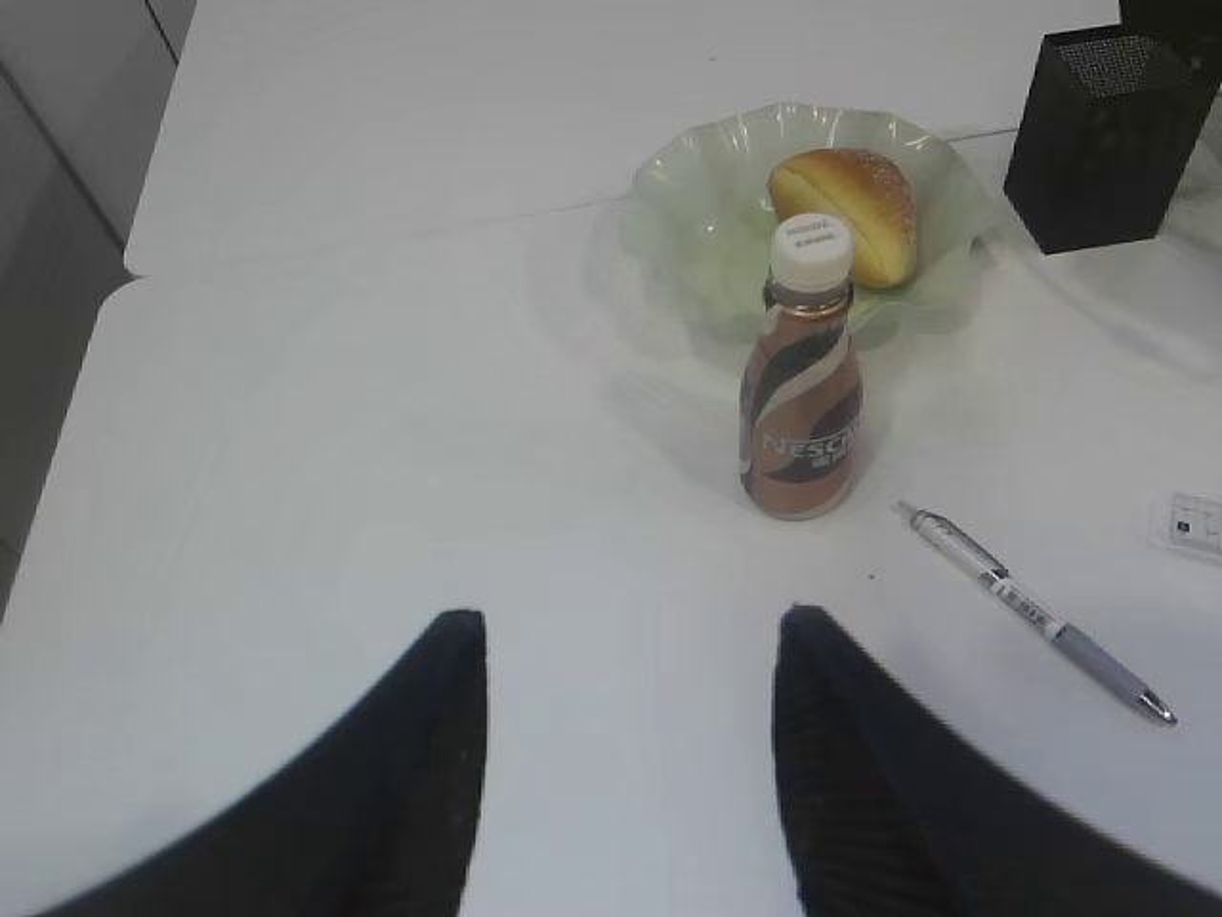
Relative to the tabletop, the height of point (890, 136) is 0.044 m.
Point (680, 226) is 0.022 m above the tabletop.
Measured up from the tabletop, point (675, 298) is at 0.018 m.
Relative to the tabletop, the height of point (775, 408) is 0.083 m.
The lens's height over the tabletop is 0.406 m.
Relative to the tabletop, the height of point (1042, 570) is 0.000 m.
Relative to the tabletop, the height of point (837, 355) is 0.108 m.
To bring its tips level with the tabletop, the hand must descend 0.293 m.
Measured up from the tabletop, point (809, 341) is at 0.120 m.
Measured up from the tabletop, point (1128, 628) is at 0.000 m.
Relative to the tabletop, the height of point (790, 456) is 0.055 m.
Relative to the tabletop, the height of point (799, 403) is 0.088 m.
